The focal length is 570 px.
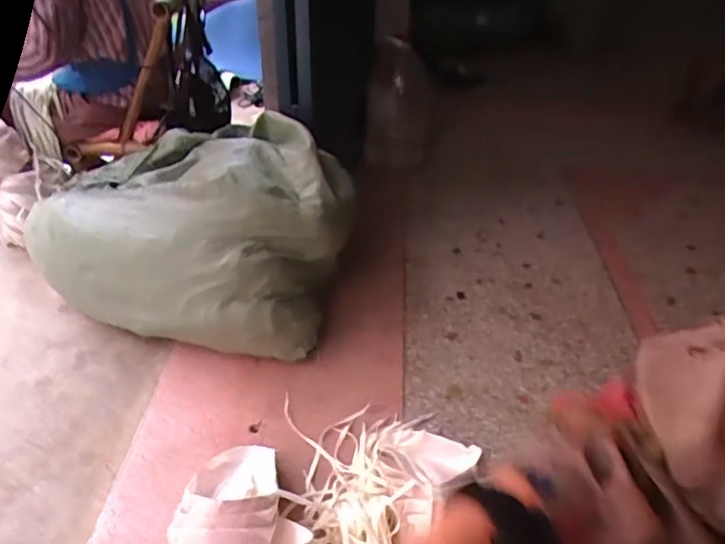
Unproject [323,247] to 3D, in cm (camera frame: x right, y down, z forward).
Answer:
(-8.5, -5.4, 123.5)

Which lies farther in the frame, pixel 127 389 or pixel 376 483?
pixel 127 389

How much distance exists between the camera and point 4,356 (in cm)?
127.7

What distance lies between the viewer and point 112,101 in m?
1.48

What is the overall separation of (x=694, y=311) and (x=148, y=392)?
130.6cm

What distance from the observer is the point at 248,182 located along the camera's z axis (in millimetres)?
1127

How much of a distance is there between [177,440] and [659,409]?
0.98 metres

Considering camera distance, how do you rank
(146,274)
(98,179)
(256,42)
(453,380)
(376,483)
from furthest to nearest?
(256,42), (98,179), (453,380), (146,274), (376,483)

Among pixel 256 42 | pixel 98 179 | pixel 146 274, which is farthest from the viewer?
pixel 256 42

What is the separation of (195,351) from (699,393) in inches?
44.57

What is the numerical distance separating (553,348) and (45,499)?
108.0 cm

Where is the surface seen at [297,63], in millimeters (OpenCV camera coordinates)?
(-135, -436, 1197)

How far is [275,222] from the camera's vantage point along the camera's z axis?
1132 mm

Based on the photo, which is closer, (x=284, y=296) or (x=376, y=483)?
(x=376, y=483)

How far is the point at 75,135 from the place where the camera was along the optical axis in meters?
1.51

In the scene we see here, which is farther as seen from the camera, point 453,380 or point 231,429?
point 453,380

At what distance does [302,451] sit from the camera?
106.5 centimetres

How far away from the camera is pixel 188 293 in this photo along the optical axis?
1.12 m

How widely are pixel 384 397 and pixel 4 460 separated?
72.7 centimetres

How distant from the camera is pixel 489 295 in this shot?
1.49 metres

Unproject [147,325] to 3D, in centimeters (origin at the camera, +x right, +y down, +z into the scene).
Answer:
(-44.9, 11.2, 119.3)

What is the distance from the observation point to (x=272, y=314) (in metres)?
1.16

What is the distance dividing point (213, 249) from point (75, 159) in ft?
2.41
